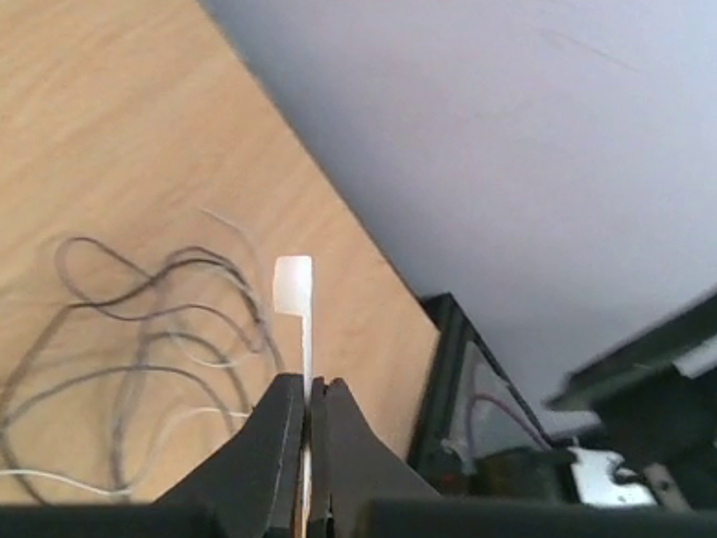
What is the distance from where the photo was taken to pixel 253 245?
63.5 centimetres

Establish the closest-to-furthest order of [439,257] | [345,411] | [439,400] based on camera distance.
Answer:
[345,411] → [439,400] → [439,257]

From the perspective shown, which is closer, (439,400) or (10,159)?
(10,159)

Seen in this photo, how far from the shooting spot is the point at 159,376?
49.1cm

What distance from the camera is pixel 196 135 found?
0.627 m

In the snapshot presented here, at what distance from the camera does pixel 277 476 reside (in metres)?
0.088

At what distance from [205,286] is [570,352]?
55.5 cm

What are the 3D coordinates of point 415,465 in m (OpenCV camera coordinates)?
(0.056, 0.196, 0.714)

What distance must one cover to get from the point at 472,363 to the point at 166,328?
0.493m

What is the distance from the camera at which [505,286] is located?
907 millimetres

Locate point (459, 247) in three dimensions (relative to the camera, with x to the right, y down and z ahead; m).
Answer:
(0.121, -0.024, 0.889)

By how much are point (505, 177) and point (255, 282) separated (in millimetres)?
340

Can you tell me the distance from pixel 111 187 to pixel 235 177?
0.487 ft

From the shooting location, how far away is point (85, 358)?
17.55 inches

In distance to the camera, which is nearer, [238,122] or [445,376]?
[238,122]

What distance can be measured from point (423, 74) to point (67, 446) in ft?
1.737

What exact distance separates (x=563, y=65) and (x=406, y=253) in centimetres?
28.8

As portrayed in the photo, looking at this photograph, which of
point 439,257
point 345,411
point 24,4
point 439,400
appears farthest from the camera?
point 439,257

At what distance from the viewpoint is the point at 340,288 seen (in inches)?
28.64

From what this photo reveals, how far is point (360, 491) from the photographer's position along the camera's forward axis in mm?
84

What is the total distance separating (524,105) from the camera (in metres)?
0.767

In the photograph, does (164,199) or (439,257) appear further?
(439,257)

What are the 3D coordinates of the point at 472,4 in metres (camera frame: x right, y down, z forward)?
(0.109, -0.254, 0.719)
